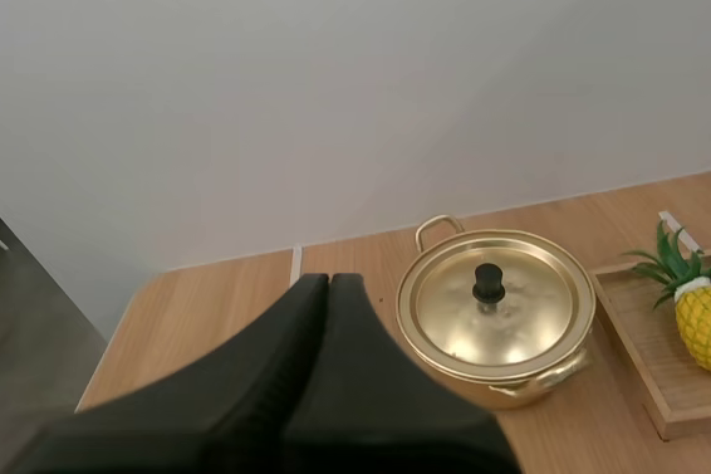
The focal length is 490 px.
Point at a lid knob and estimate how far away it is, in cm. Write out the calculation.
Position in the image: (489, 291)
Endpoints: (488, 263), (488, 303)
Apparent size = 303 - 263 = 40 px
Actual size ≈ 3.4 cm
Distance = focal length × actual size / apparent size = 490 × 3.4 / 40 = 41.6 cm
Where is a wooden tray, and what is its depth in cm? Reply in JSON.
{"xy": [690, 399], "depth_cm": 38.3}
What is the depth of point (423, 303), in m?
0.442
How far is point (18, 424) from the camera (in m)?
1.297
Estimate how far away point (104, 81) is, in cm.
50.8
